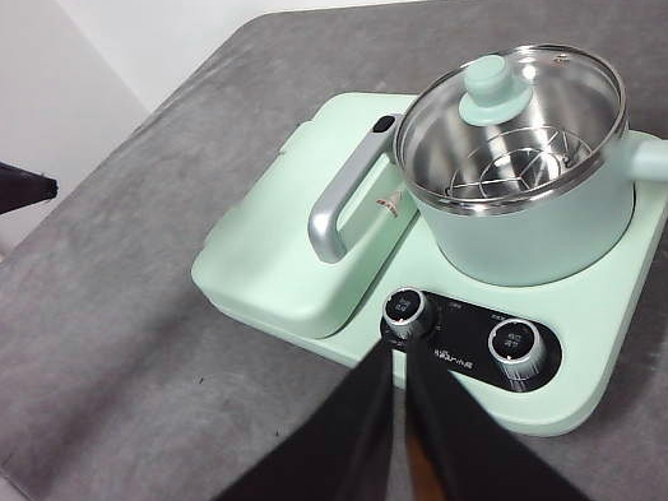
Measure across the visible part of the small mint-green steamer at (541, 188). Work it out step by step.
Actual size ~ 15.5 cm
Edges: (485, 56), (577, 270)
Apparent size = sqrt((577 - 485)**2 + (270 - 56)**2) = 233 px
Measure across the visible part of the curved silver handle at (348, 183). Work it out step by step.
Actual size ~ 11.9 cm
Edges: (318, 255), (374, 125)
Apparent size = sqrt((374 - 318)**2 + (255 - 125)**2) = 142 px
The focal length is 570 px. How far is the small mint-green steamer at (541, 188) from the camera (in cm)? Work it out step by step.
Depth = focal length * actual size / apparent size = 570 * 15.5 / 233 = 37.9 cm
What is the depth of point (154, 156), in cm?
86.0
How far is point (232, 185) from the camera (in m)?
0.734
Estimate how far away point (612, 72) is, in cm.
37.6
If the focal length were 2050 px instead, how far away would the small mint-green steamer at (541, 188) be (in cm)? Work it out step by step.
Depth = focal length * actual size / apparent size = 2050 * 15.5 / 233 = 136.4 cm
